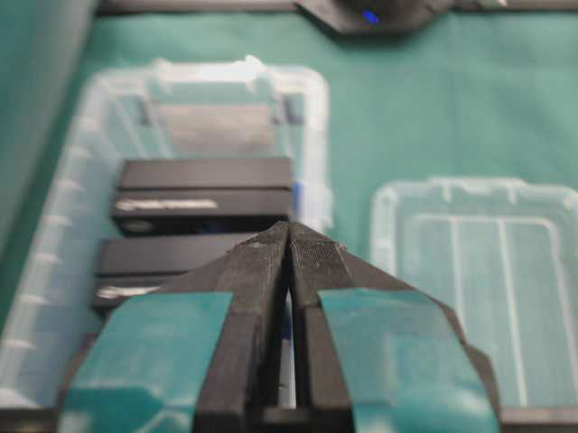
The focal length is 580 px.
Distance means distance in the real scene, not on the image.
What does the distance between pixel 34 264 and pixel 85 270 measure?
0.053 metres

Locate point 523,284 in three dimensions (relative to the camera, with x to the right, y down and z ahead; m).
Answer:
(0.215, 0.064, 0.503)

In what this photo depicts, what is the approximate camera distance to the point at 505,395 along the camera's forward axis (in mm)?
453

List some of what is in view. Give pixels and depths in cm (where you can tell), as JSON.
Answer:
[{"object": "dark bar", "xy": [209, 8]}, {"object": "small blue light", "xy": [369, 14], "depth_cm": 68.4}]

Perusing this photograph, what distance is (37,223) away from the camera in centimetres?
58.4

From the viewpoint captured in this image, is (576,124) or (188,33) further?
(188,33)

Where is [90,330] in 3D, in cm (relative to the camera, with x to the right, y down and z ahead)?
(-14.0, 8.8, 42.7)

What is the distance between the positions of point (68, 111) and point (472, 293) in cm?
48.4

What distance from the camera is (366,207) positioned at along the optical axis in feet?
1.844

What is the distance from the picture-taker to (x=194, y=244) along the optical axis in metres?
0.420

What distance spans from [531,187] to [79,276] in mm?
417

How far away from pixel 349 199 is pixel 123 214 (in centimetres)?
22.9

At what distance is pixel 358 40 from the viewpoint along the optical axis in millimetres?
692

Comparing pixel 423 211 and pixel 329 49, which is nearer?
pixel 423 211

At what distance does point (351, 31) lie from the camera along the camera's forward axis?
675mm

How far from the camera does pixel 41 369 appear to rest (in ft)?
1.198

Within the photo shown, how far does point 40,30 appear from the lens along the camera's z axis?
2.064 ft
